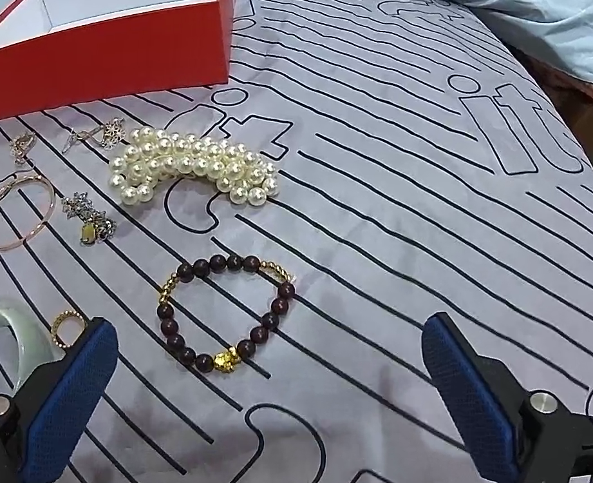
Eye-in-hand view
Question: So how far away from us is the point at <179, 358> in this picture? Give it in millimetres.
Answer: About 162 mm.

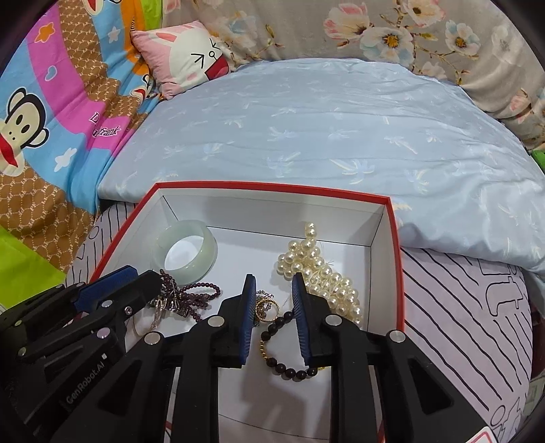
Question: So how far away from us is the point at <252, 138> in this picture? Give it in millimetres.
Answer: About 278 mm.

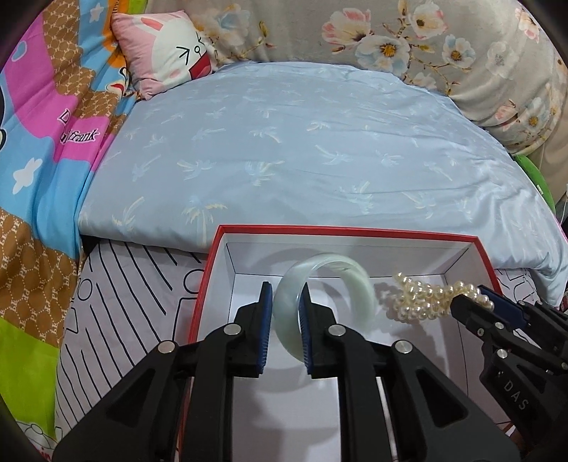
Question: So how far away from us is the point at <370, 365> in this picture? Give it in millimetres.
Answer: About 55 mm.

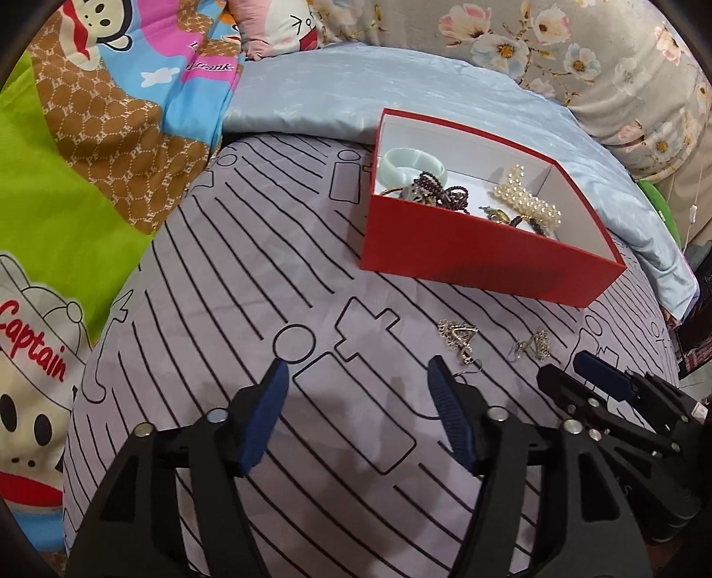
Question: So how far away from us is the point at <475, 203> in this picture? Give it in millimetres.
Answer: About 264 mm.

